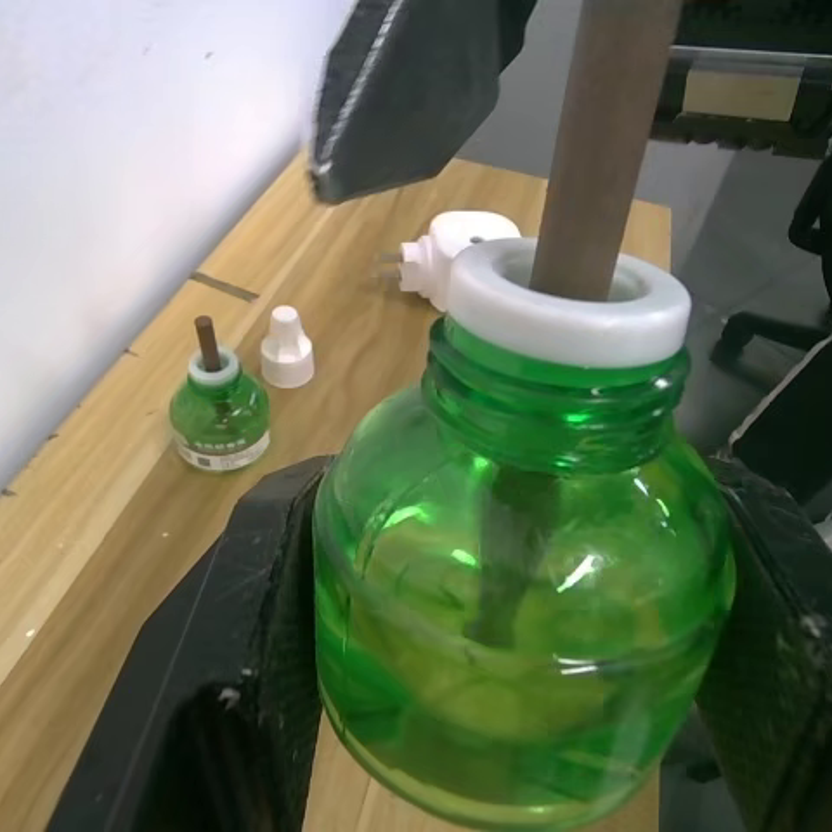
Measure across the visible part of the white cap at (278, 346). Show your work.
Actual span ≈ 2.8 cm
Edge pixels: (260, 346), (311, 346)
Apparent span = 311 - 260 = 51 px
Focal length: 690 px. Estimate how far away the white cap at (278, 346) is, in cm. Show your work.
Depth = focal length * actual span / apparent span = 690 * 2.8 / 51 = 37.9 cm
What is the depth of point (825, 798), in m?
0.062
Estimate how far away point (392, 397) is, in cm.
7.9
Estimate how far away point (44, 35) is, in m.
0.309
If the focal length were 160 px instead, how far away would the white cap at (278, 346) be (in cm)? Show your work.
Depth = focal length * actual span / apparent span = 160 * 2.8 / 51 = 8.8 cm
